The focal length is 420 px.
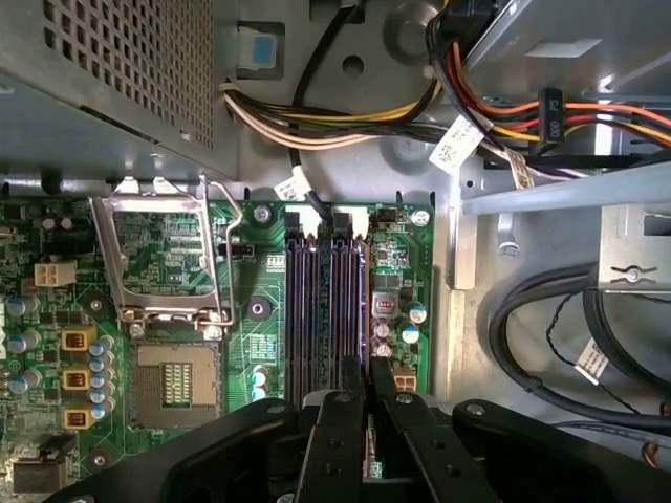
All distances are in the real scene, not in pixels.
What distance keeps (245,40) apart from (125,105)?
0.404 ft

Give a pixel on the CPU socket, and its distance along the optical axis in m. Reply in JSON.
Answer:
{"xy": [173, 383], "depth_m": 0.193}

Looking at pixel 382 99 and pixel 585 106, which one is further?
pixel 382 99

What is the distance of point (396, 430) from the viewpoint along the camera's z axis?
0.100m

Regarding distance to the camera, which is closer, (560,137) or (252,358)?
(560,137)

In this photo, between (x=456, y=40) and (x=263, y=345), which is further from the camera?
(x=263, y=345)

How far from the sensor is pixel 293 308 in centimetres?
18.7

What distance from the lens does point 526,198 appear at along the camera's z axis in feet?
0.412

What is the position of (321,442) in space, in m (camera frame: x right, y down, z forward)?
(-0.003, 0.041, 0.091)

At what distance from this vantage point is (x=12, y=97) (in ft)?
0.213

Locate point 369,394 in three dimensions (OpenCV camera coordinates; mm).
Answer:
(11, 47, 140)

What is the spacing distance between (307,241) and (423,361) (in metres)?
0.078

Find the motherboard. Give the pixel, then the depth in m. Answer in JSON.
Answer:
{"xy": [253, 347], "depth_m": 0.194}

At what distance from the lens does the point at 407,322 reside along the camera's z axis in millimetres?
187

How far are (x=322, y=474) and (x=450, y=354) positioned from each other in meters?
0.143

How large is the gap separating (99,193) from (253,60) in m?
0.095

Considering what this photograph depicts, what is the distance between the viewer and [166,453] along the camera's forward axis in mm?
88

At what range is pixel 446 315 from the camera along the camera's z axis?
0.674 feet

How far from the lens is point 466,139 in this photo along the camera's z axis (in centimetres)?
16.1
